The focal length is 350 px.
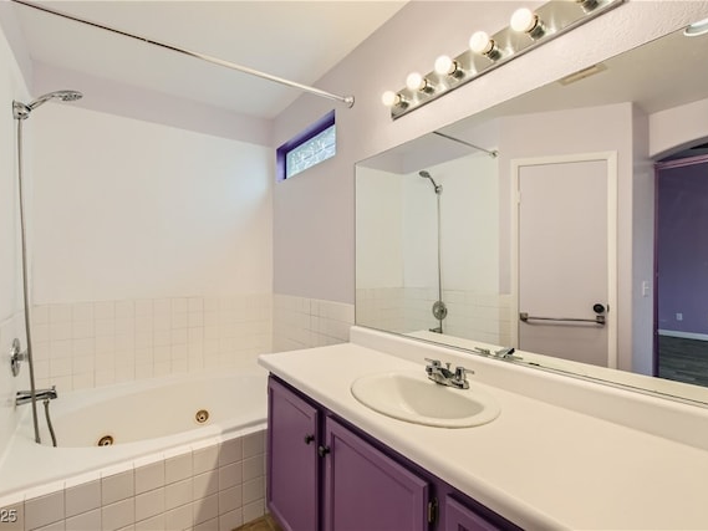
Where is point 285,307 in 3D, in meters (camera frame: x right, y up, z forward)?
(-0.55, -0.34, 2.80)

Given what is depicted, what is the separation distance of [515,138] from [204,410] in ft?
8.30

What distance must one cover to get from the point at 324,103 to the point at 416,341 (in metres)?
1.65

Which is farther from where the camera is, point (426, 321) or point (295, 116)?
point (295, 116)

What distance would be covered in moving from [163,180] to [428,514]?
8.50 feet

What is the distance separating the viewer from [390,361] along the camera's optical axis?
1.63 metres

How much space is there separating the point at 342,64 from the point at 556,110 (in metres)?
1.39

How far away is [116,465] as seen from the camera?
143 cm

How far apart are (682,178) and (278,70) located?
7.01 ft

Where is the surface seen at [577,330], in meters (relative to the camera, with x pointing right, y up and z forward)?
(0.75, -0.22, 1.19)

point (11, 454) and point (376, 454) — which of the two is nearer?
point (376, 454)

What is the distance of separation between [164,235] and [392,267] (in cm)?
172

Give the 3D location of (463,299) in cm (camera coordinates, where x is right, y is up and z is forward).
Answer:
(48, -15, 155)

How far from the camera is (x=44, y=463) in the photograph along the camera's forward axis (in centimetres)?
140

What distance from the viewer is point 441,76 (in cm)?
148

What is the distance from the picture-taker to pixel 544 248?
1.28 metres

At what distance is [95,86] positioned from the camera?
7.41 ft

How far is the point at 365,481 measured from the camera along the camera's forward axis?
1.03m

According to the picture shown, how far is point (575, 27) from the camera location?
109cm

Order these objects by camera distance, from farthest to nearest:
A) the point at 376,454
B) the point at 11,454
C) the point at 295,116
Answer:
the point at 295,116
the point at 11,454
the point at 376,454

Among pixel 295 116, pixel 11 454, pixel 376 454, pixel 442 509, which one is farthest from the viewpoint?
pixel 295 116

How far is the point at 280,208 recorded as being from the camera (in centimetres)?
290

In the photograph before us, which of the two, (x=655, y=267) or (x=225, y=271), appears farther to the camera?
(x=225, y=271)
